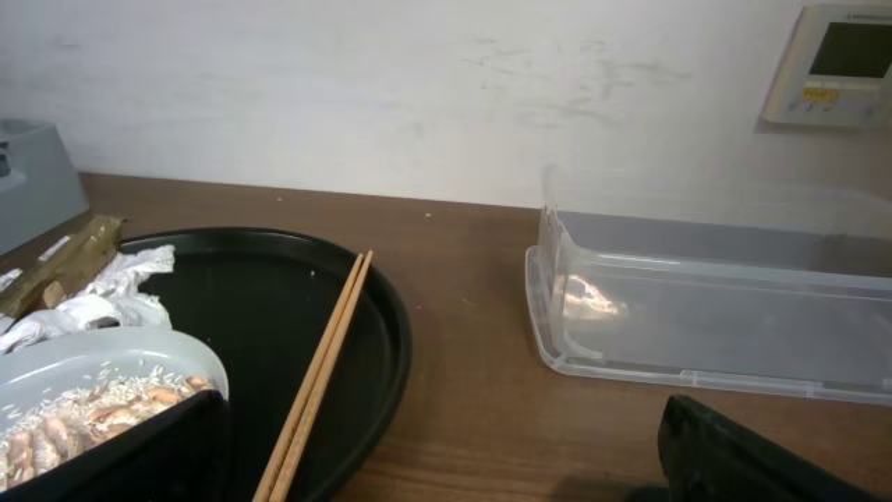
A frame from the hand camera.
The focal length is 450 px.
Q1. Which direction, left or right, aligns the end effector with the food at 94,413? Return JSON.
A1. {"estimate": "left"}

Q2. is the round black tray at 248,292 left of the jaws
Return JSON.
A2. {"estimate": true}

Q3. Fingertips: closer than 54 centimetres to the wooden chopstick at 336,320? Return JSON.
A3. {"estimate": true}

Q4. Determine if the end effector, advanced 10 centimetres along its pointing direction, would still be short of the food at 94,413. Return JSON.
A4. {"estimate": true}

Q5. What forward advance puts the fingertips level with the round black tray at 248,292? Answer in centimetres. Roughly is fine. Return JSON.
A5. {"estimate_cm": 29}

